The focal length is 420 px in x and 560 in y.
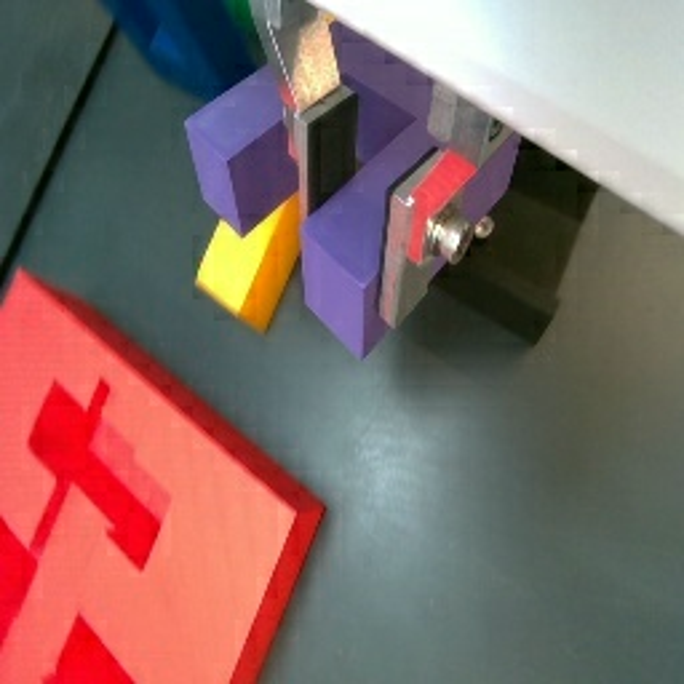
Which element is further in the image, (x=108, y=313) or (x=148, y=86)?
(x=148, y=86)

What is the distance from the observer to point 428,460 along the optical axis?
0.24 metres

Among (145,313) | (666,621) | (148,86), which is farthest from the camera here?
(148,86)

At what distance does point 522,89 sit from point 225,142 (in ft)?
0.43

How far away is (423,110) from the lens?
6.77 inches

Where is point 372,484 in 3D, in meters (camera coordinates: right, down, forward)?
(0.023, 0.062, 0.247)

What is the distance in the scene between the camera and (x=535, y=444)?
0.745 feet

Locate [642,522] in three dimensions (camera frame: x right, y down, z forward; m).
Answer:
(0.155, 0.067, 0.209)

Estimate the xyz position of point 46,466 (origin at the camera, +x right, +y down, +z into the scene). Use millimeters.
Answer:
(-171, 54, 247)

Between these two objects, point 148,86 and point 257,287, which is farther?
point 148,86

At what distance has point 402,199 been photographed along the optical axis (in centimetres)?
10.9

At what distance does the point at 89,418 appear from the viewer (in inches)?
11.36

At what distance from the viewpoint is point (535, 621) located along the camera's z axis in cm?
21.4

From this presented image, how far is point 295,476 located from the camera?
260 millimetres

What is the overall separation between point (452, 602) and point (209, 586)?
128mm

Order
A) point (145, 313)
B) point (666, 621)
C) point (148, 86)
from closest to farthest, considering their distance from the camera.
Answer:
point (666, 621), point (145, 313), point (148, 86)

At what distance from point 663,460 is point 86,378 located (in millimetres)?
318

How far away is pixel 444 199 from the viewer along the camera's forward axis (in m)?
0.11

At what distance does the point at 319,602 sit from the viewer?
244 mm

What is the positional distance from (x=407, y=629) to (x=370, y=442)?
79 mm

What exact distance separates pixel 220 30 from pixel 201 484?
0.695 ft

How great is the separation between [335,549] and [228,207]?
0.516ft

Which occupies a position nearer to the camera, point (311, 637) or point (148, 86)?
point (311, 637)
